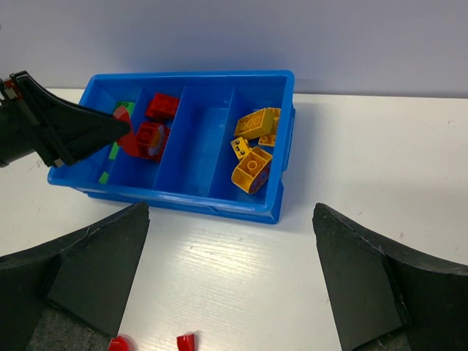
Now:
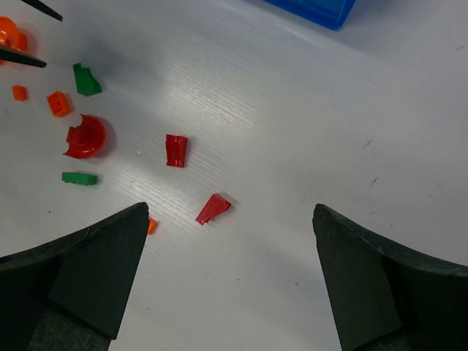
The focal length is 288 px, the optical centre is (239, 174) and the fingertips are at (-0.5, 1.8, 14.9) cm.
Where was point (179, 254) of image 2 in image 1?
out of view
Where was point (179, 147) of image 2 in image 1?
[188, 344]
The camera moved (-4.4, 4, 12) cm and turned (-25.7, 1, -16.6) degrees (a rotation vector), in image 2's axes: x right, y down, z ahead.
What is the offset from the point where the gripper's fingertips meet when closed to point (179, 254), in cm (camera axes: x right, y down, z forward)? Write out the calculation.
In image 1: out of view, so can't triangulate
Estimated depth ≈ 30.2 cm
Right of the camera = (x - centre x) × depth / focal length = (179 - 239) × 30.2 / 288 = -6.3 cm
Down from the camera = (y - centre y) × depth / focal length = (254 - 174) × 30.2 / 288 = 8.4 cm
From the fingertips = (right, down, depth) - fingertips = (-6.3, 8.4, 30.2) - (-0.5, 1.8, 14.9) = (-5.8, 6.6, 15.3) cm
Between the fingers? no
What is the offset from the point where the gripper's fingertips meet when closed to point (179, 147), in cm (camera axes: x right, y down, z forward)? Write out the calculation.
In image 1: (188, 344)
Lens distortion: small
Without the rotation = (188, 344) rotated by (25.7, -1, 16.6) degrees = (166, 182)
Parallax in y = 182 - 147 = 35 px
Pixels from centre = 182 - 174 = 8 px
Depth = (focal length × move down - pixels from centre × move ahead) / parallax = (288 × 4 - 8 × 12) / 35 = (1152 - 96) / 35 = 1056 / 35 = 30.2 cm
Right of the camera = (x - centre x) × depth / focal length = (179 - 239) × 30.2 / 288 = -6.3 cm
Down from the camera = (y - centre y) × depth / focal length = (147 - 174) × 30.2 / 288 = -2.8 cm
From the fingertips = (right, down, depth) - fingertips = (-6.3, -2.8, 30.2) - (-0.5, 1.8, 14.9) = (-5.8, -4.6, 15.3) cm
Between the fingers? no
